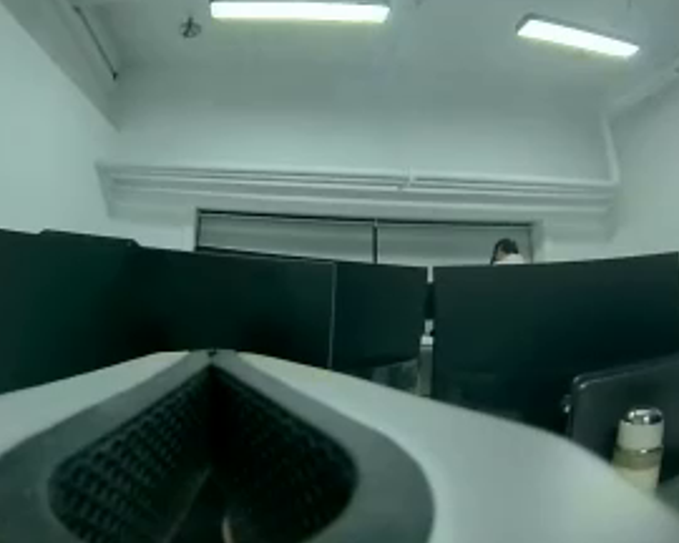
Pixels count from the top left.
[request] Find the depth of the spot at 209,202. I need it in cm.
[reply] 335.9cm
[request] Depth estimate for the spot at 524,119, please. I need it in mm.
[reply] 3802mm
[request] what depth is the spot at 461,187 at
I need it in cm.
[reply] 351.8cm
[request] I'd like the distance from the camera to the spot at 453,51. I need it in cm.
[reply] 331.6cm
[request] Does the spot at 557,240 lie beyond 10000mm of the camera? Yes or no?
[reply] No
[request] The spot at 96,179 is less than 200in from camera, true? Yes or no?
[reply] Yes
